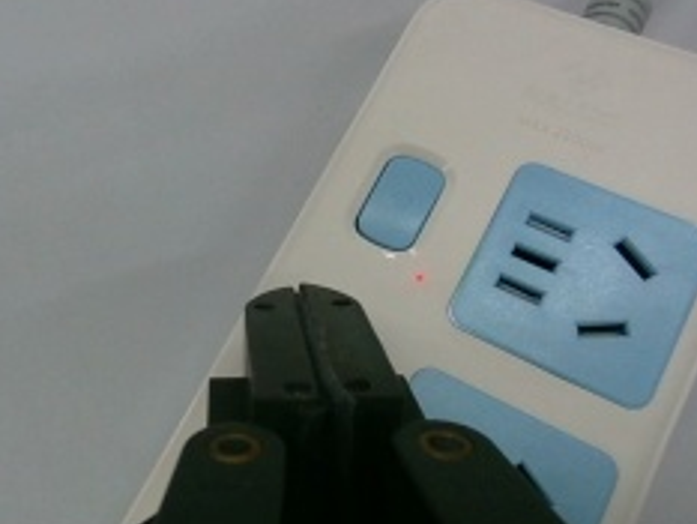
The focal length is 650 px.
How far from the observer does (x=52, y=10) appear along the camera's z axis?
175 millimetres

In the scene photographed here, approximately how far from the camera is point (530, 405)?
108 millimetres

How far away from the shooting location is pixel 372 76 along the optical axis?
166 mm

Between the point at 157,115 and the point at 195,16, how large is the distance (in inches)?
1.23

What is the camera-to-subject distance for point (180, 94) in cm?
16.5

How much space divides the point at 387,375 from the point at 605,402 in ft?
0.15

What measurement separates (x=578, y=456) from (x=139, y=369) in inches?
3.50

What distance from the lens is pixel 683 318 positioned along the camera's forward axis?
11.3cm

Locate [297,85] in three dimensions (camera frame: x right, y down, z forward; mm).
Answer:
(-13, -44, 166)

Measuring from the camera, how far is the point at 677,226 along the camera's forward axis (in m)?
0.12

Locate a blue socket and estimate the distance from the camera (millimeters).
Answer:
(581, 279), 115 millimeters

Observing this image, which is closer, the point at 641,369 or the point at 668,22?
the point at 641,369

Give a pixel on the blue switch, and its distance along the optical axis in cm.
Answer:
[399,202], 12.1 cm

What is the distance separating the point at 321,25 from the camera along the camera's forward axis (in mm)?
172

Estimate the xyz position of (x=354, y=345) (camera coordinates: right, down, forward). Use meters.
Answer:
(0.000, 0.011, 0.084)

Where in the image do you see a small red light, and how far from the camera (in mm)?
(420, 279), 115 mm

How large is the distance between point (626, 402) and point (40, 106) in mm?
151

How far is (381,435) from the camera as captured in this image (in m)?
0.07

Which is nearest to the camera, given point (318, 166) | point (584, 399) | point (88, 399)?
point (584, 399)

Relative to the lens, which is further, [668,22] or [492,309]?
[668,22]
